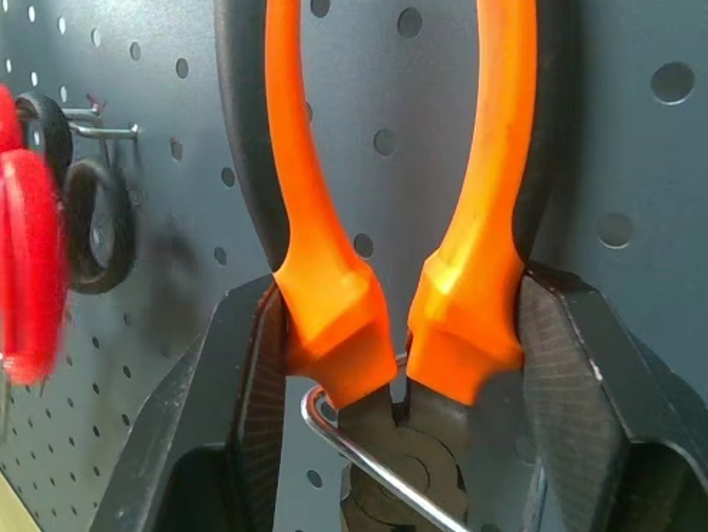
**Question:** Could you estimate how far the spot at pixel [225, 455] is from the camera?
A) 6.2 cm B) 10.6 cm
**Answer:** A

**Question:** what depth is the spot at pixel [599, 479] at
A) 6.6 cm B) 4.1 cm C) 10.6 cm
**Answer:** A

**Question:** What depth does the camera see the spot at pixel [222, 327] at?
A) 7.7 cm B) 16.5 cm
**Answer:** A

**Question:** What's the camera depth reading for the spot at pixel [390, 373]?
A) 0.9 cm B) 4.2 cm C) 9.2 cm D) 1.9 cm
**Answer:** C

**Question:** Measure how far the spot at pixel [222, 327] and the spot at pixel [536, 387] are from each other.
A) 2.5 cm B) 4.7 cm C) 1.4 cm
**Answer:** B

